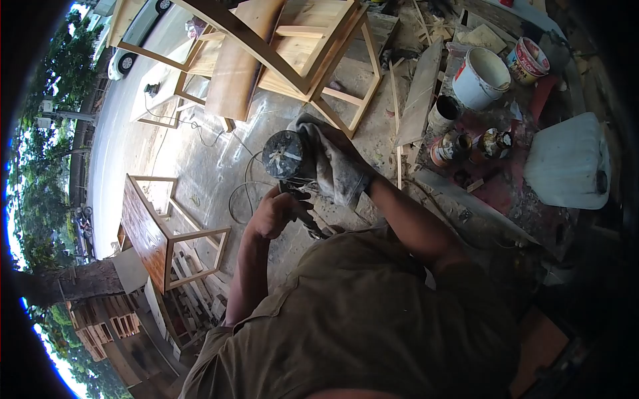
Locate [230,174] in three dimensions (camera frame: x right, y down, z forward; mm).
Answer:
(-822, -218, 1710)

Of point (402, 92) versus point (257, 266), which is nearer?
point (257, 266)

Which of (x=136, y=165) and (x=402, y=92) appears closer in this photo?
(x=402, y=92)

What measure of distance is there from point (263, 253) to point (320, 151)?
0.232 metres

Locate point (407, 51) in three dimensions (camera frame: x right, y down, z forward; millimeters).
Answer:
(641, -1097, 1137)

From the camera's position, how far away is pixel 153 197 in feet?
7.227

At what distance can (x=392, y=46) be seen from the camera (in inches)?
48.22

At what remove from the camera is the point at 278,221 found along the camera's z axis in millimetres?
384

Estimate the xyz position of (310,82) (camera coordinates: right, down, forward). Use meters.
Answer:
(-0.044, -0.432, 0.675)

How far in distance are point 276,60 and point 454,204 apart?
1.419 metres

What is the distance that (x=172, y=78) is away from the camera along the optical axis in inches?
42.73

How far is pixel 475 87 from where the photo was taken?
0.449 m

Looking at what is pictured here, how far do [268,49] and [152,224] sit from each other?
4.769 ft

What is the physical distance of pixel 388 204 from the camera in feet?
1.192

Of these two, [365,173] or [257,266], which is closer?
[365,173]

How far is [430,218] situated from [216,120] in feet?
6.971

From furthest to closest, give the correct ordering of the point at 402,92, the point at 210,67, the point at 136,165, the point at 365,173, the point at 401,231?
the point at 136,165 > the point at 402,92 > the point at 210,67 > the point at 401,231 > the point at 365,173

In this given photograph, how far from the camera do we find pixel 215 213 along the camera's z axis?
1.790 m

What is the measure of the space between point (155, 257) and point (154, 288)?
83.6 centimetres

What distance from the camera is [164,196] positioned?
2.083m

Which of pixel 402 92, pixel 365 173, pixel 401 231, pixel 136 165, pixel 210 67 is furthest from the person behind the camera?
pixel 136 165

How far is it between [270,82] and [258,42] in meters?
0.390

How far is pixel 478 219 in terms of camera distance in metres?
1.228
